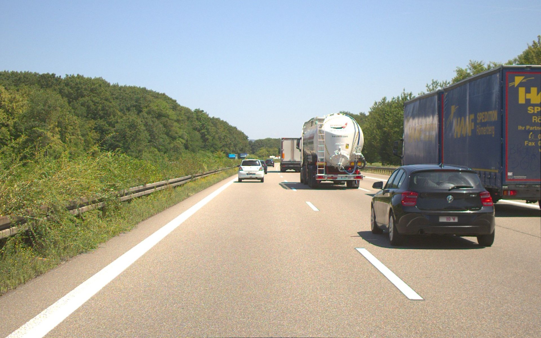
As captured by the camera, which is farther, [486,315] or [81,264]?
[81,264]

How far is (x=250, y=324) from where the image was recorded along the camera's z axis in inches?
354

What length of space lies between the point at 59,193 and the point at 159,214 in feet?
37.2

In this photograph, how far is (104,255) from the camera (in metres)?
15.1

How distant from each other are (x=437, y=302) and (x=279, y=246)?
647cm

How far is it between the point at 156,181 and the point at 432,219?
15291 mm

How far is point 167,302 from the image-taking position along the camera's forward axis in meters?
10.2

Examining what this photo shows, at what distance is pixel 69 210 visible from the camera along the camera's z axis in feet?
52.0

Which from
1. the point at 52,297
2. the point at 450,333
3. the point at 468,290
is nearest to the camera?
the point at 450,333

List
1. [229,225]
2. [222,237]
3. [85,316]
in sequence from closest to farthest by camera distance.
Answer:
[85,316]
[222,237]
[229,225]

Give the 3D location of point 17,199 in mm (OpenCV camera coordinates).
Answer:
(-3513, 468, 13480)

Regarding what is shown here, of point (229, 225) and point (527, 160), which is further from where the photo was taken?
point (527, 160)

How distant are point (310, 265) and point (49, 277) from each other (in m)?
3.70

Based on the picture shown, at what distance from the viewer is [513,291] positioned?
11.4m

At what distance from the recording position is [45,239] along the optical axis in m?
14.6

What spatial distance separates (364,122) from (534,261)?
32.3 m

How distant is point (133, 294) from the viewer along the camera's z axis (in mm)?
10809

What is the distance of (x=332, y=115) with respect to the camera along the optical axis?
154ft

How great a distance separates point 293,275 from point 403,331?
405 centimetres

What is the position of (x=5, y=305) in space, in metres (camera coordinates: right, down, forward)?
(-2.70, 1.42, 9.90)

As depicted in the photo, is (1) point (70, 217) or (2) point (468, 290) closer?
(2) point (468, 290)

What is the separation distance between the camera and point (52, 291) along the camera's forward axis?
1107 centimetres

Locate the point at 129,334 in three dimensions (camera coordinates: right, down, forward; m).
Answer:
(-1.20, 1.44, 8.28)
